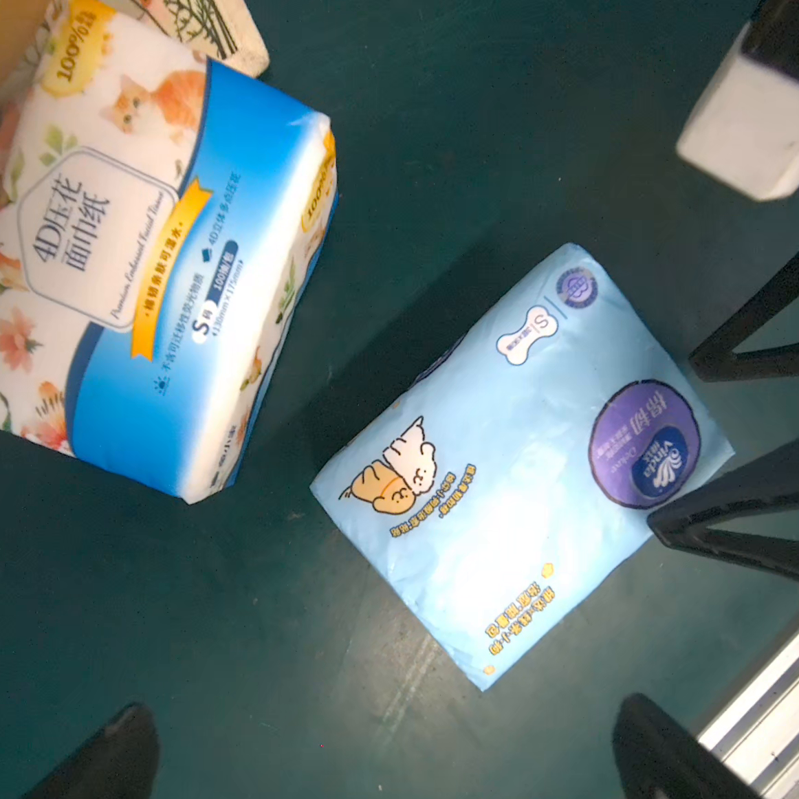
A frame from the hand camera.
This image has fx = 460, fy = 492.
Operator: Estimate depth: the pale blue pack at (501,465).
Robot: 166 millimeters
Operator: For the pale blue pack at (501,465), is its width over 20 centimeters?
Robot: no
